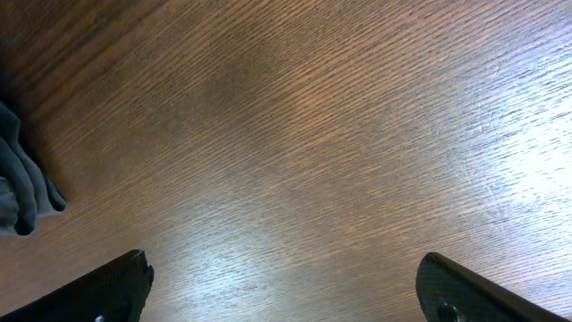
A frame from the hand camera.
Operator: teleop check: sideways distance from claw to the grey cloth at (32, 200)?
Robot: left by 7.8 inches
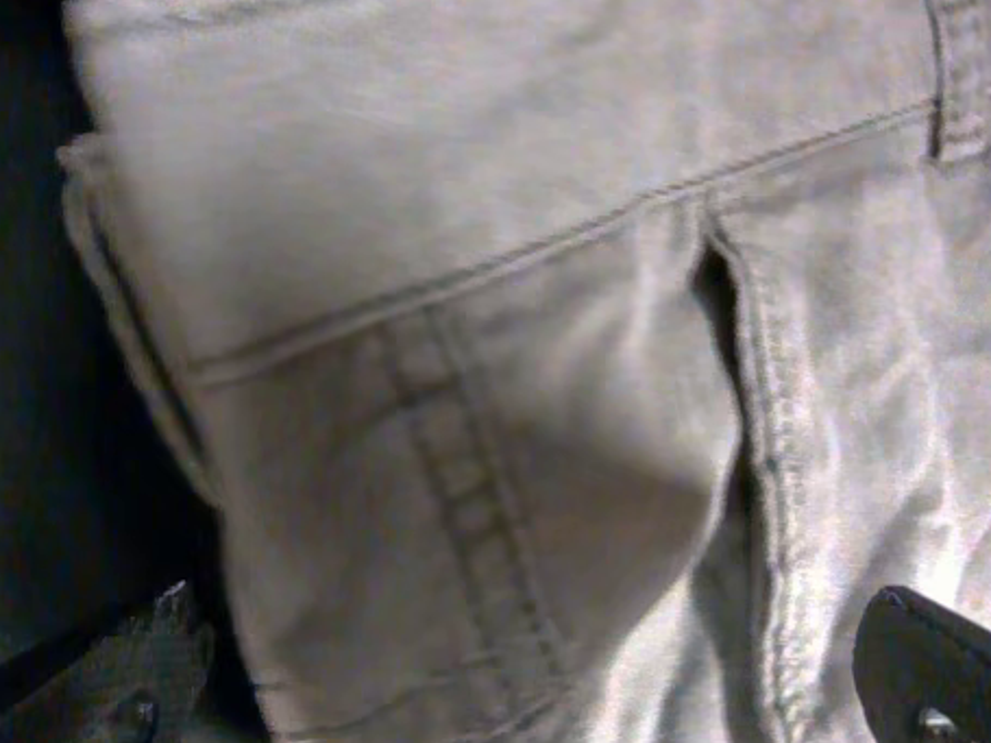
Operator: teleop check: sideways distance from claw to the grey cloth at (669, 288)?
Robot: right by 0.8 inches
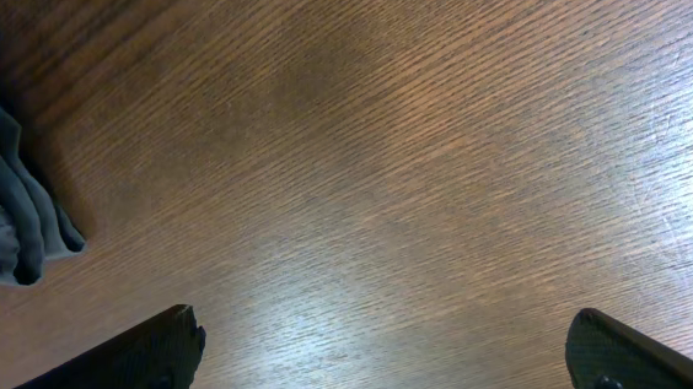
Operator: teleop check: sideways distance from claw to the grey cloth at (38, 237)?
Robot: left by 7.8 inches
